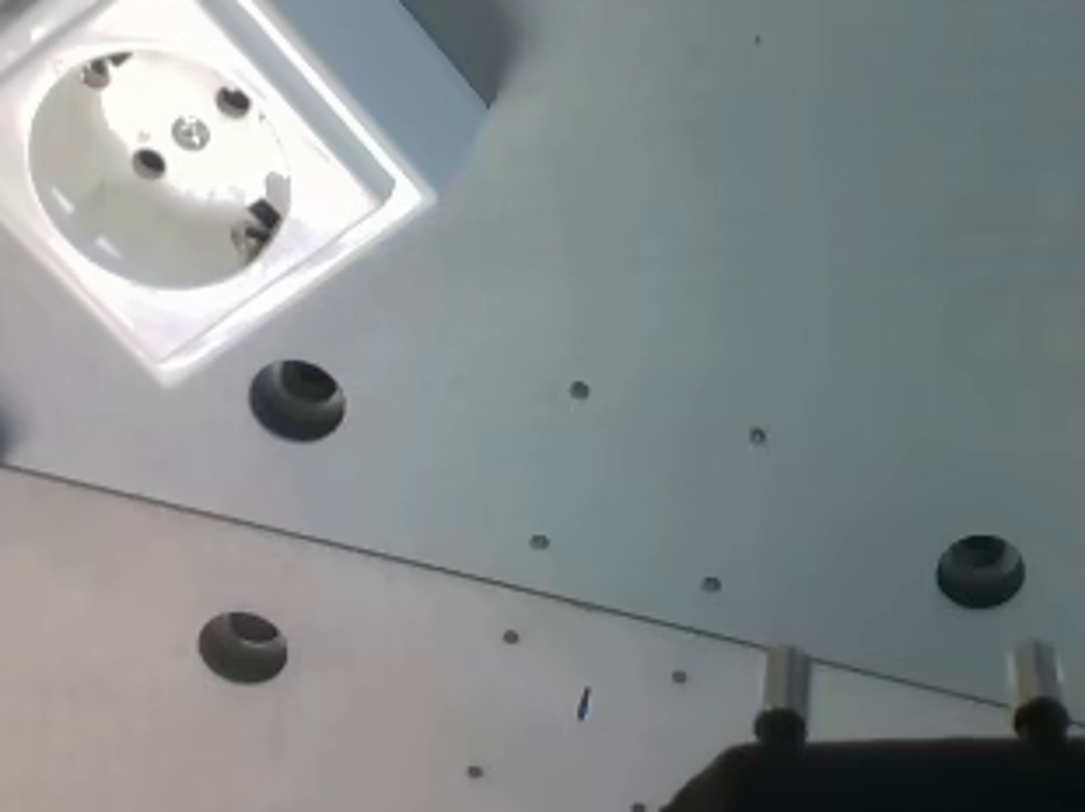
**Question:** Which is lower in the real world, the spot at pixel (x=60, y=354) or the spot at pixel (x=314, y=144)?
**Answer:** The spot at pixel (x=60, y=354).

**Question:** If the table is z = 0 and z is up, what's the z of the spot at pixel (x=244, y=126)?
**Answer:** Around 3.3 cm.

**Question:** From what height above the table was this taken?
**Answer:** Around 36.8 cm.

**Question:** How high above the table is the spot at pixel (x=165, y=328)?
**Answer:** Around 4.9 cm.

